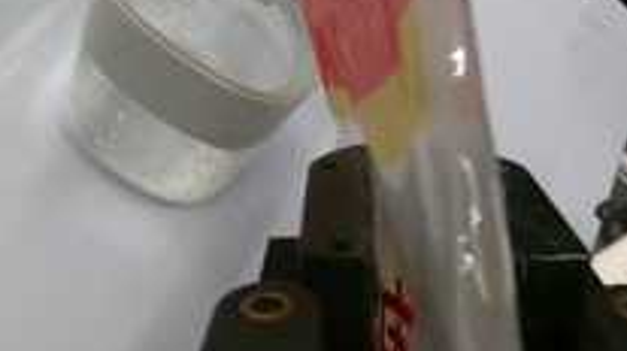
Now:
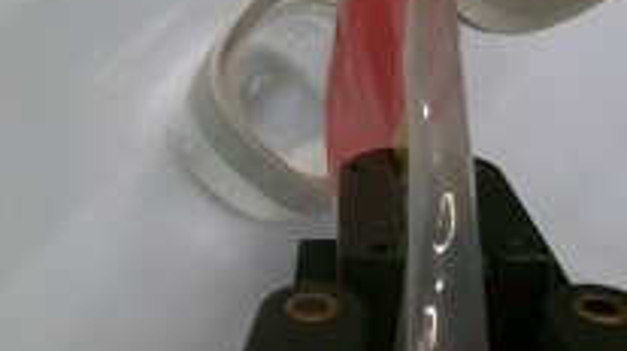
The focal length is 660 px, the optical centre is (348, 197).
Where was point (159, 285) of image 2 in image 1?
[75, 287]
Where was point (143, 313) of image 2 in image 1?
[61, 320]
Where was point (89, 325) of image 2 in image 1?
out of view
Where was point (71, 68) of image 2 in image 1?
out of view
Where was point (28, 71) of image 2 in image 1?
out of view
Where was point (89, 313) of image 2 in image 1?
out of view
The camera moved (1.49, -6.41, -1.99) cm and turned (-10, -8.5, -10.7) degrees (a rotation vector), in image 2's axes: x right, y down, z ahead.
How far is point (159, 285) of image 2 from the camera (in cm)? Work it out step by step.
Match in image 1: (75, 287)
Lens distortion: small
Without the rotation = (75, 287) rotated by (10, 8.5, 10.7) degrees = (183, 129)
Shift in y = 129 - 285 = -156 px
Pixels from centre = 129 - 197 = -68 px
Depth = (focal length * move down - pixels from centre * move ahead) / shift = (660 * (-6.41) - (-68) * (-1.99)) / (-156) = (-4230.6 - 135.32) / (-156) = -4365.92 / (-156) = 28.0 cm
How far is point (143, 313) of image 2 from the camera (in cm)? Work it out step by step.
Match in image 1: (61, 320)
Lens distortion: small
Without the rotation = (61, 320) rotated by (10, 8.5, 10.7) degrees = (167, 158)
Shift in y = 158 - 313 = -155 px
Pixels from centre = 158 - 197 = -39 px
Depth = (focal length * move down - pixels from centre * move ahead) / shift = (660 * (-6.41) - (-39) * (-1.99)) / (-155) = (-4230.6 - 77.61) / (-155) = -4308.21 / (-155) = 27.8 cm
